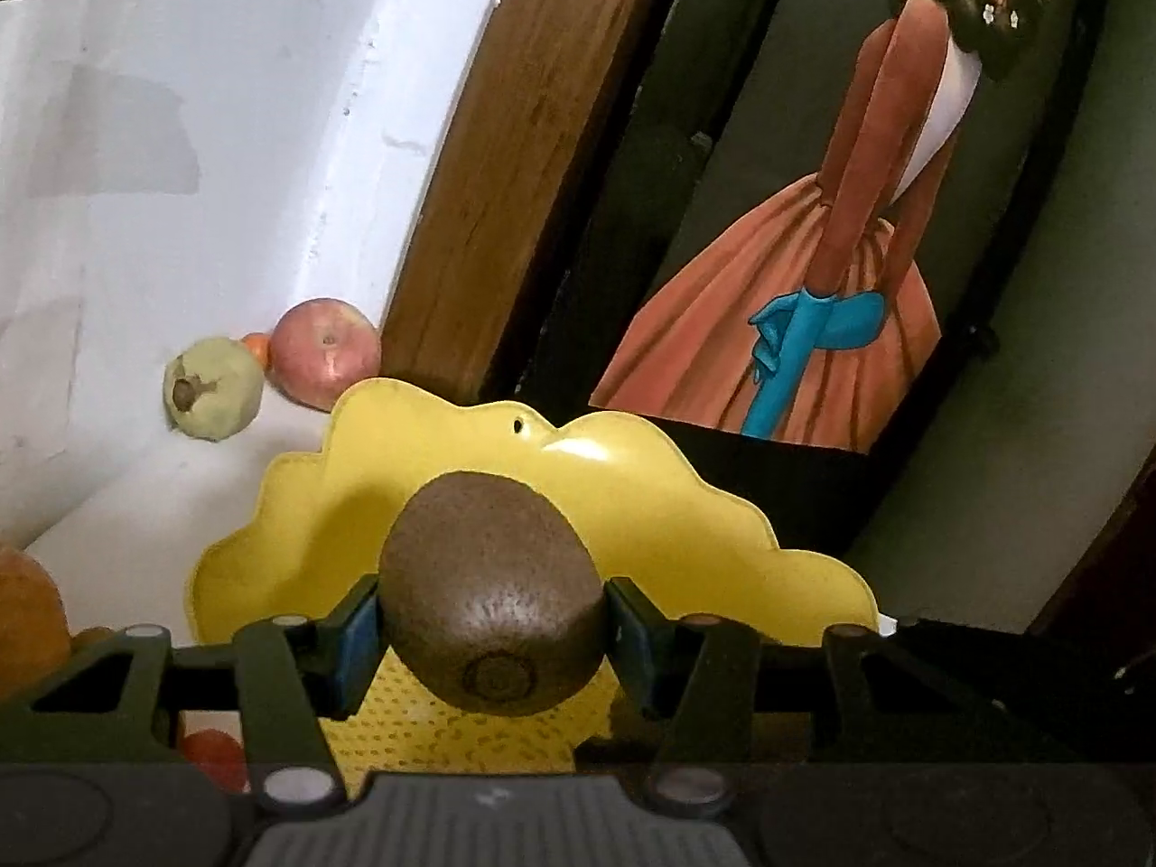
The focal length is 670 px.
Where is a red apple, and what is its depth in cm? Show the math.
Position in the image: (321, 346)
Endpoints: (276, 384), (366, 318)
Apparent size = sqrt((366 - 276)^2 + (384 - 318)^2) = 112 px
Physical size: about 6.5 cm
Depth = focal length * physical size / apparent size = 670 * 6.5 / 112 = 38.9 cm
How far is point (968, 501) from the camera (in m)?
1.05
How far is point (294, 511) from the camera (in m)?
0.18
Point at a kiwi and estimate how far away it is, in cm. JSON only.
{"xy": [491, 594], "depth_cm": 12.5}
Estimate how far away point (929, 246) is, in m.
0.77
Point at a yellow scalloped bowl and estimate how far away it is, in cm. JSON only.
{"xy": [703, 550], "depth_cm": 25.6}
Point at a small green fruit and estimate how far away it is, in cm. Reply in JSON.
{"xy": [216, 383], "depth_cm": 30.9}
